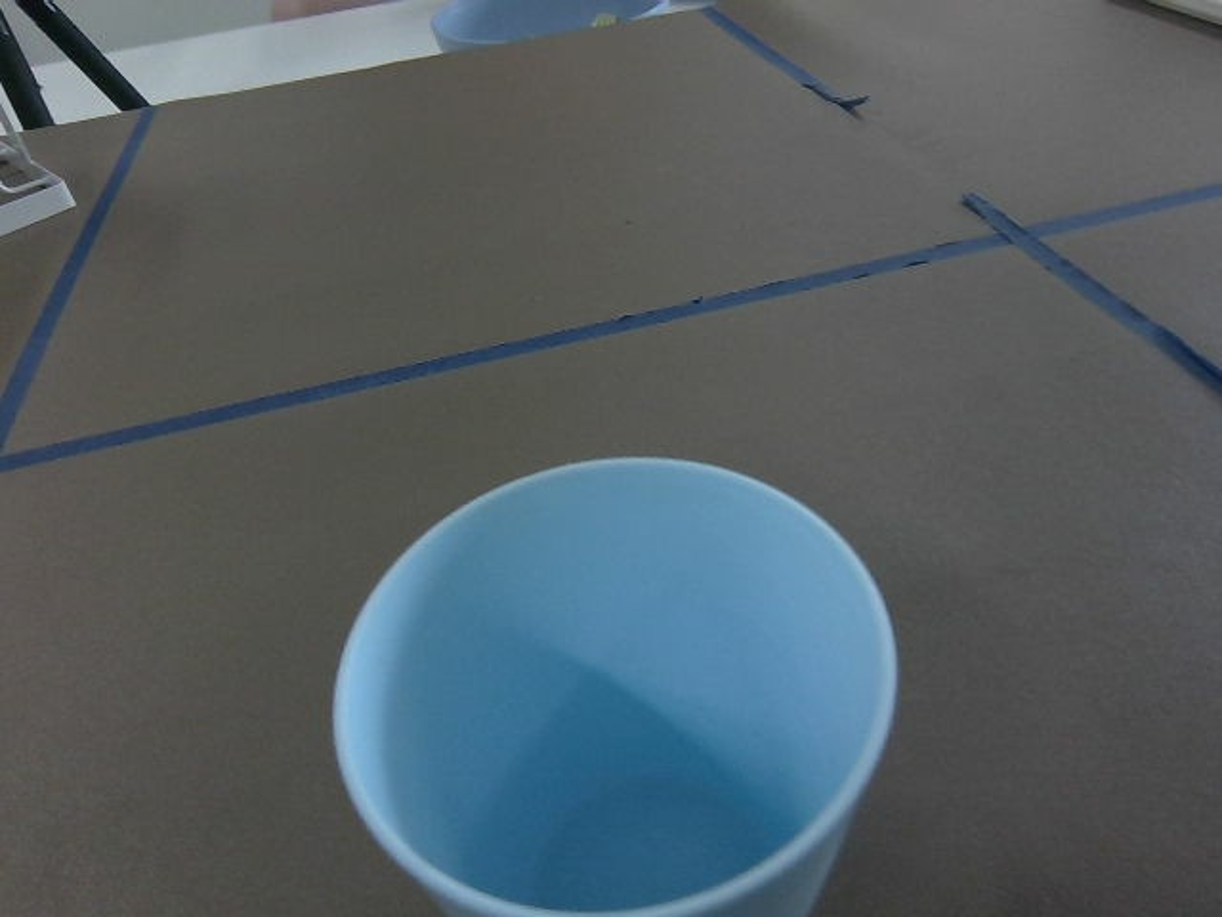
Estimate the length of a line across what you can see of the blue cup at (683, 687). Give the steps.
True size ≈ 7.5 cm
Edge pixels: (337, 687), (894, 687)
Size in the image = 894 - 337 = 557 px
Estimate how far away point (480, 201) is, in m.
0.44
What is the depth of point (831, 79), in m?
0.52
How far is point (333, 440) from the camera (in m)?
0.30
